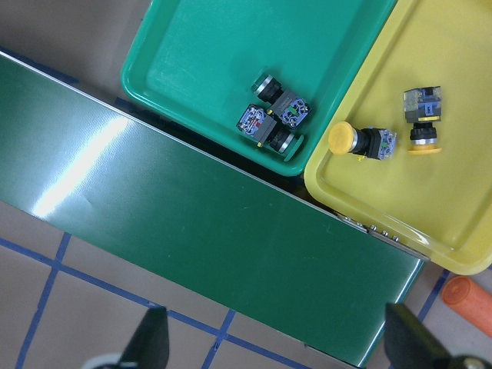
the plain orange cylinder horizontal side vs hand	right
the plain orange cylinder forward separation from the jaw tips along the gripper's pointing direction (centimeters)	28.1
